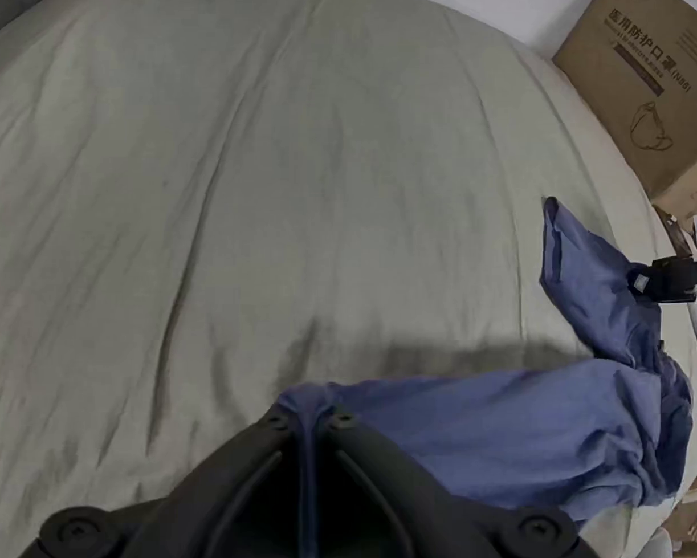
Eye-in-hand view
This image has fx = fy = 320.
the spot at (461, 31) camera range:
55.3 cm.
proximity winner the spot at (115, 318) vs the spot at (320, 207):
The spot at (115, 318).
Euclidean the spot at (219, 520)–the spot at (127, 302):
15.9 cm.
